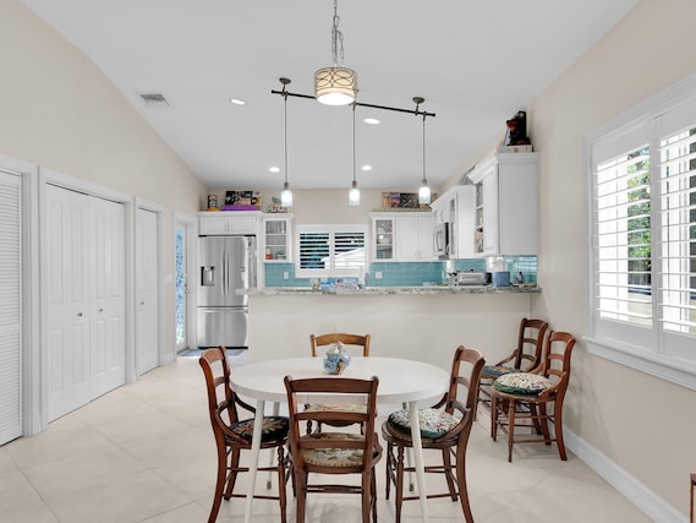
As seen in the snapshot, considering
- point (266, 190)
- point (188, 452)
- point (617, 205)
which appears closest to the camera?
point (617, 205)

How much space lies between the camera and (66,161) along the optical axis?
4.08 m

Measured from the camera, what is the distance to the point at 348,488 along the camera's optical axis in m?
2.07

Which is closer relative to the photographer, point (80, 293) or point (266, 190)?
point (80, 293)

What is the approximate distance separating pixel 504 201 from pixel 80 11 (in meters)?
3.88

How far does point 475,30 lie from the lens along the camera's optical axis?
3.13 metres

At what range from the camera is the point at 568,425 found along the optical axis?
342 cm

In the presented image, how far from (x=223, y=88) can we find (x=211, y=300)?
362 centimetres

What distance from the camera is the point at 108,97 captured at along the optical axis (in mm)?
4750

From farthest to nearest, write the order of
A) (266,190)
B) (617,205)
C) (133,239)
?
(266,190)
(133,239)
(617,205)

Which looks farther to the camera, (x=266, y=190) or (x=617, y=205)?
(x=266, y=190)

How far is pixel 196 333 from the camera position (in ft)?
23.9

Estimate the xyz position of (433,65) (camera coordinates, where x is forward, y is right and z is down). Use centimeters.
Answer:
(368, 68, -156)

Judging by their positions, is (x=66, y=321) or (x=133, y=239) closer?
(x=66, y=321)

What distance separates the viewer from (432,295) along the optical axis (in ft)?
13.3

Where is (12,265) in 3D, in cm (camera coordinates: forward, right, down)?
(351, -264, 3)

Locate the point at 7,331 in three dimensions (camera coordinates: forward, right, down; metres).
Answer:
(3.45, -2.63, 0.54)

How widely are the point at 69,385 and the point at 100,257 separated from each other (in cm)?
130

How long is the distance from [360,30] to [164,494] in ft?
10.9

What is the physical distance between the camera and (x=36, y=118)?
3.69 metres

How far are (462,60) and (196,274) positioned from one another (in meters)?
5.28

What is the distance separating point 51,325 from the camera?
12.9ft

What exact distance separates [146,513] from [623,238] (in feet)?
10.4
